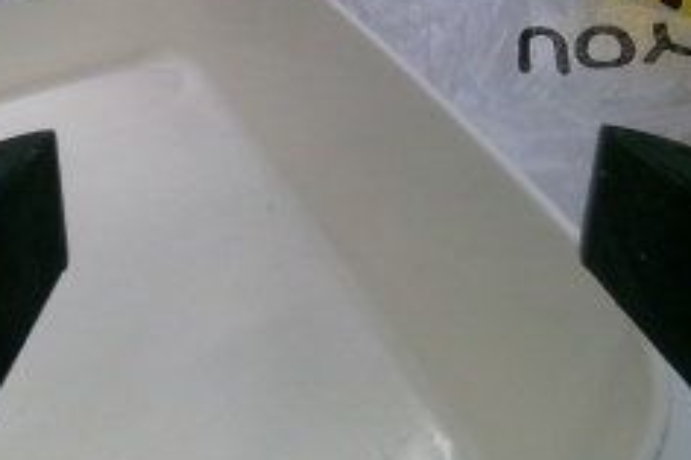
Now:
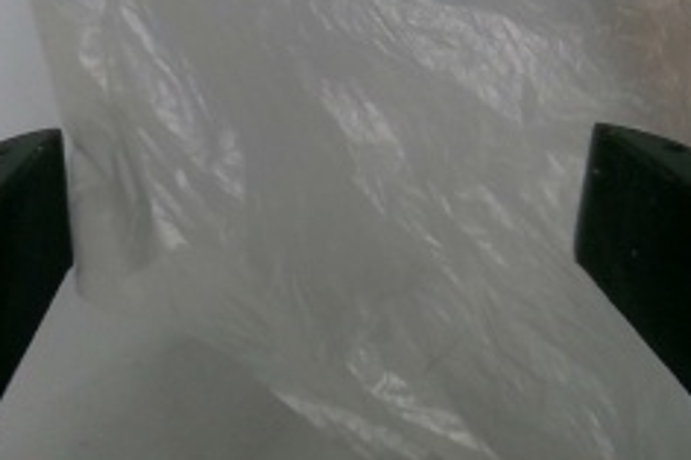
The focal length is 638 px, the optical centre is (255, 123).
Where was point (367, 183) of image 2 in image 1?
out of view
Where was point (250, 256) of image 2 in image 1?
hidden
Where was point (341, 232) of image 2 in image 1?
hidden
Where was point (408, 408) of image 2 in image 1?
out of view
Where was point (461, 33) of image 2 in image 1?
out of view
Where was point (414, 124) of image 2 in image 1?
out of view
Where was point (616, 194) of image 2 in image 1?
on the gripper
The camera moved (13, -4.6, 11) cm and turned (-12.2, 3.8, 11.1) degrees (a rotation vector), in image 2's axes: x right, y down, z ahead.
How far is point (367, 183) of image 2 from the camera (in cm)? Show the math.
Same point in image 1: out of view, so can't triangulate
Estimated depth ≈ 14.2 cm
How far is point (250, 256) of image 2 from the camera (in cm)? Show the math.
Same point in image 1: hidden, so can't triangulate
Estimated depth ≈ 13.3 cm
